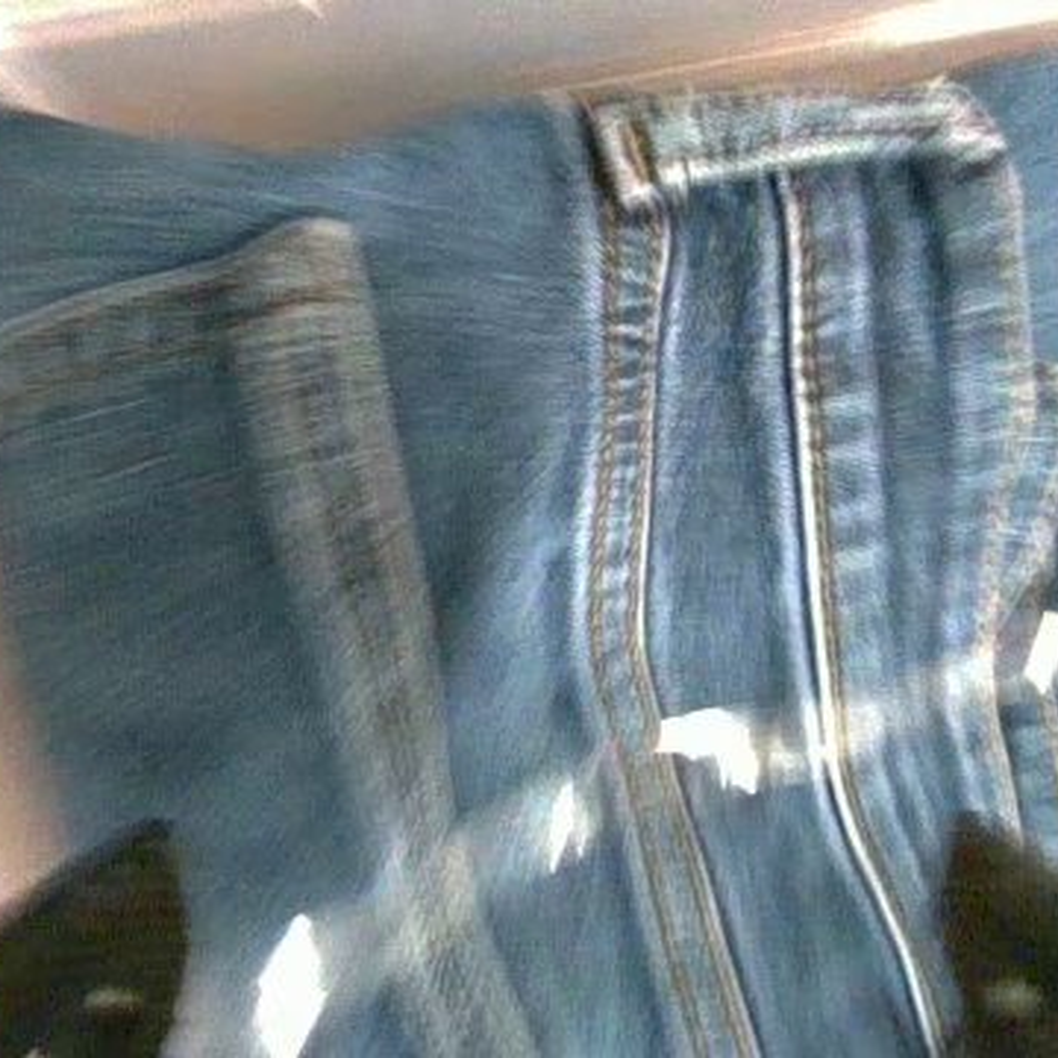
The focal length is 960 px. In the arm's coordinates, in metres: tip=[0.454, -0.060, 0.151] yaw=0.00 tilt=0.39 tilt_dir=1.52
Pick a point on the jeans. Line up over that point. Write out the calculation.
Jeans: at (627, 592)
Going straight down, the gripper lands at: (560, 720)
Offset right in the image ≈ 0.011 m
Offset up in the image ≈ 0.020 m
Image right, in the arm's axes = (cos(yaw), sin(yaw)) = (cos(0.00), sin(0.00)) = (1.000, 0.000)
Image up, in the arm's axes = (-sin(yaw), cos(yaw)) = (0.000, 1.000)
Move = offset right · image right + offset up · image up = 0.011 · (1.000, 0.000) + 0.020 · (0.000, 1.000) = (0.011, 0.020) m
Goal = tip + move = (0.454, -0.060) + (0.011, 0.020) = (0.465, -0.040) m
Length of the move = √(0.011² + 0.020²) = 0.023 m
Already lined up (within 0.02 m)? 0.023 ≥ 0.02, so no
